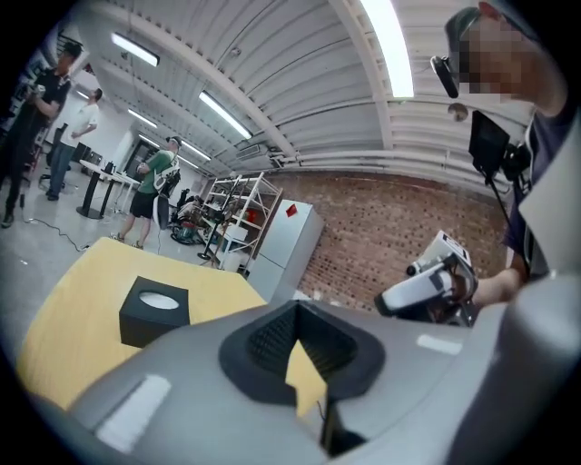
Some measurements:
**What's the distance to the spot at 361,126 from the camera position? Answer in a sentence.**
That's 157 cm.

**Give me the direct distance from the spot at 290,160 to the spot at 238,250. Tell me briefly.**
~213 cm

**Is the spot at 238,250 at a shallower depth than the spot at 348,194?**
no

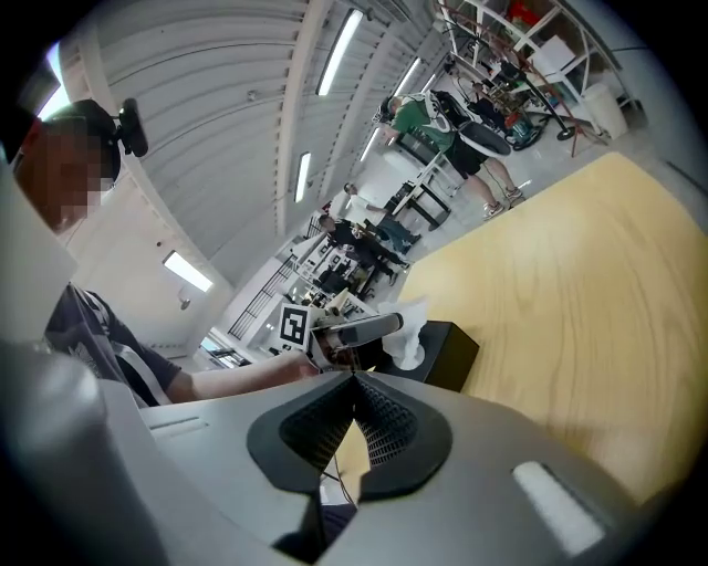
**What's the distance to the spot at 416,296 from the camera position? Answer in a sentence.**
That's 44 cm.

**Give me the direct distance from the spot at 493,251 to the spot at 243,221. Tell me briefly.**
~343 cm

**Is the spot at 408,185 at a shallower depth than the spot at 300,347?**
no

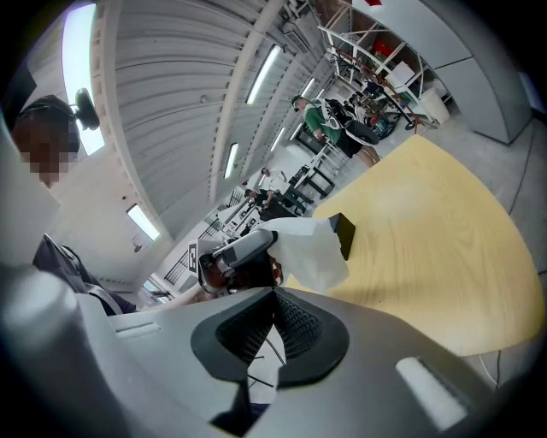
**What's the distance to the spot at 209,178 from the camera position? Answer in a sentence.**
That's 341 cm.

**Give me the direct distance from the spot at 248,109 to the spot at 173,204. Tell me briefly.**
~294 cm

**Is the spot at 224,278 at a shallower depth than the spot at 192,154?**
yes

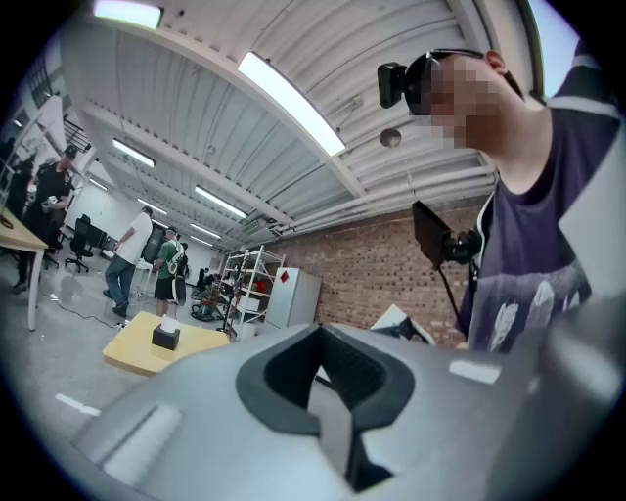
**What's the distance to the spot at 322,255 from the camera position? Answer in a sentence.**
That's 261 cm.

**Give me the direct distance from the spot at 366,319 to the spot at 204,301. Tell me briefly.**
~359 cm

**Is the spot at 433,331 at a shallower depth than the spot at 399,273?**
yes

